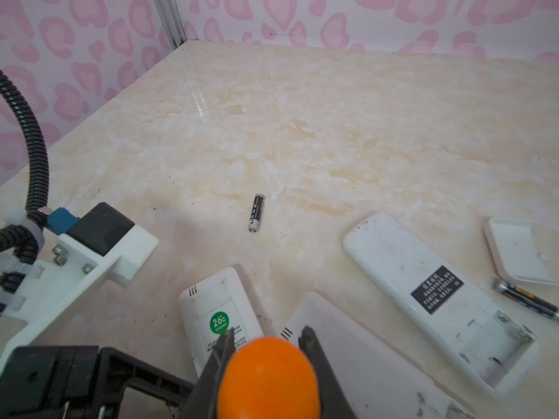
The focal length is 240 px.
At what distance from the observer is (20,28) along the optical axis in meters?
0.354

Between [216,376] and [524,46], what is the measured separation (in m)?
0.588

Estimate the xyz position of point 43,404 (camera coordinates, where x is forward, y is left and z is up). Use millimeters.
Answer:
(77, 84, -65)

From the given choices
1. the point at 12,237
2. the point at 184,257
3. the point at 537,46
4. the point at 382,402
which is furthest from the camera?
the point at 537,46

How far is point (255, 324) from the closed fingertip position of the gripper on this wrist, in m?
0.090

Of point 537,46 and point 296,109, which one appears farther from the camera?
point 537,46

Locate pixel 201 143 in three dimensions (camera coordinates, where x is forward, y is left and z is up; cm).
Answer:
(33.2, 11.3, 8.9)

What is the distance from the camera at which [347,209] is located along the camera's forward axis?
0.823 ft

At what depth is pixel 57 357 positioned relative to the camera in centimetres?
8.4

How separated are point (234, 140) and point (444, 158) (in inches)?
10.21

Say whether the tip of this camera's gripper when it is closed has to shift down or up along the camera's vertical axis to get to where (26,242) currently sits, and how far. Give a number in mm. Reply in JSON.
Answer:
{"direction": "up", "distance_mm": 34}

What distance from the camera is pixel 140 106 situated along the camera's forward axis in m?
0.407

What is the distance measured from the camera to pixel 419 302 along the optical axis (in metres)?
0.178

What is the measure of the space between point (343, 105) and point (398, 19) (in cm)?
21.6

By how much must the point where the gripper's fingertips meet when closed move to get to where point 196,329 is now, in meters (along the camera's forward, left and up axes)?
(0.085, 0.058, -0.037)

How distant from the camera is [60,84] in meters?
0.418

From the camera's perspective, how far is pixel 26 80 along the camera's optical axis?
1.234 ft

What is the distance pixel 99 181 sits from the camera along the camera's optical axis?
0.307 metres

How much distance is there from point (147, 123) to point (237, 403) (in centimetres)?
42.0

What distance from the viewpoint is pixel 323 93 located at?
1.238ft

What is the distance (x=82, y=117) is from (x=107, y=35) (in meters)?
0.170

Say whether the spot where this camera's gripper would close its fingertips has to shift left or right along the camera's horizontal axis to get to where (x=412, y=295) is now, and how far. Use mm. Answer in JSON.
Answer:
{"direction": "right", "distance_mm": 106}

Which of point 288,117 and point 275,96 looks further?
point 275,96

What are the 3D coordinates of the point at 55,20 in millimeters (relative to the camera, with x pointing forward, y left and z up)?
(391, 398, 316)

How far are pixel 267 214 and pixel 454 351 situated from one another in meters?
0.178

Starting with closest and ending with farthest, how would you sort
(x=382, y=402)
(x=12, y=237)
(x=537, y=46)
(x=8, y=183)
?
1. (x=12, y=237)
2. (x=382, y=402)
3. (x=8, y=183)
4. (x=537, y=46)

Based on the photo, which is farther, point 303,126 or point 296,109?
point 296,109
